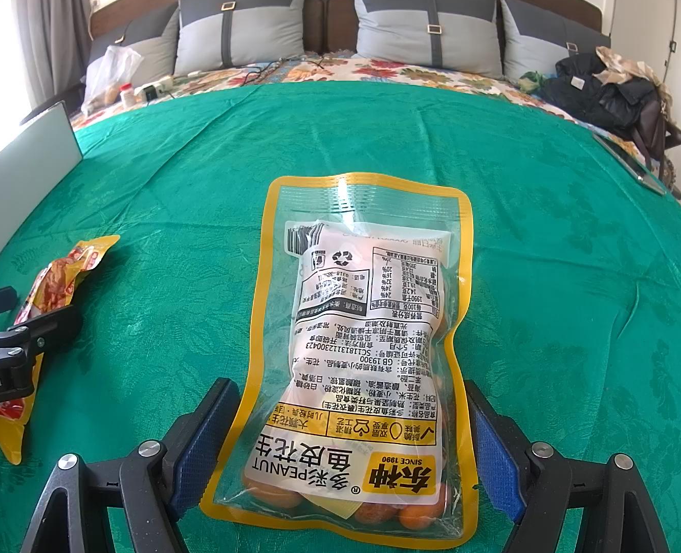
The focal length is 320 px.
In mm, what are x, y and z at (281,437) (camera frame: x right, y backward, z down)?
(-18, -85, 48)

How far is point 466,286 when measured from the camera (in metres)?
0.13

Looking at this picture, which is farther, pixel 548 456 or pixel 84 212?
pixel 84 212

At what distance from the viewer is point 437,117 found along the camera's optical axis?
0.32m

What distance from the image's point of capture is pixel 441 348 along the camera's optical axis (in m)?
0.11

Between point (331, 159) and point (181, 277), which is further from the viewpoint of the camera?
point (331, 159)

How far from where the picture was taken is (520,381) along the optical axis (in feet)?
0.38

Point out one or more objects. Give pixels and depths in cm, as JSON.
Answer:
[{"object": "bedspread", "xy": [576, 280], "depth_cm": 15.6}]

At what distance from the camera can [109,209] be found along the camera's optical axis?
21.6 cm

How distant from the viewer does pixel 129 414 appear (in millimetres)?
107

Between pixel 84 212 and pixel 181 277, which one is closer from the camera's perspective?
pixel 181 277

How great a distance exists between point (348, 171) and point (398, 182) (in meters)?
0.10

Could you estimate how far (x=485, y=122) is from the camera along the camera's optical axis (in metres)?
0.33

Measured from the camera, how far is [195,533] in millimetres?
77

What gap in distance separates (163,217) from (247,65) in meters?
1.09

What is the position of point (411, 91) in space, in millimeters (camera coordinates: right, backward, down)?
(103, -402, -274)

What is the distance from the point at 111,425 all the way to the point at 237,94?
46.9 cm

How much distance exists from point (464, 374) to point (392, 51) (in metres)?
1.17
